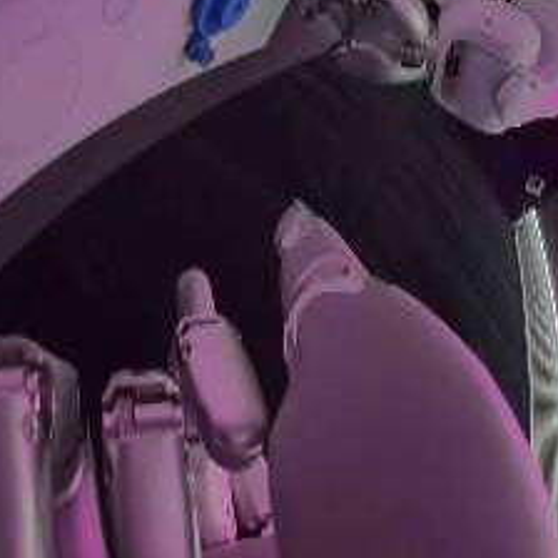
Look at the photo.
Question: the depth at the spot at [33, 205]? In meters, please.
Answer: 0.222 m.

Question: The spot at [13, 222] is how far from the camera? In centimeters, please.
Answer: 20.7 cm or so.

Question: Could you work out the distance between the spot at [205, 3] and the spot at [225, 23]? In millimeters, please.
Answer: Around 26 mm, point to point.

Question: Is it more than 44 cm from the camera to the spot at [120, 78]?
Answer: No.

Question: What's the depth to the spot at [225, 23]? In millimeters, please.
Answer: That's 241 mm.

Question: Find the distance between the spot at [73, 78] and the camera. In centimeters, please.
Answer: It's about 17.1 cm away.

